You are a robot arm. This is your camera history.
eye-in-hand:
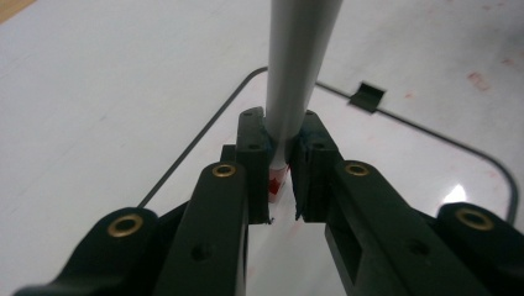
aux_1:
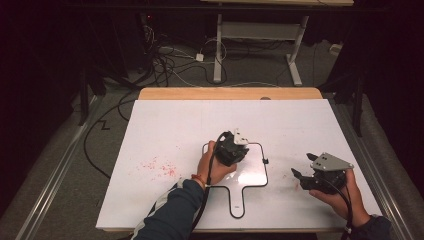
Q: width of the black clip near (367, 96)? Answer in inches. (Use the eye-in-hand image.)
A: Probably around 0.6 inches.
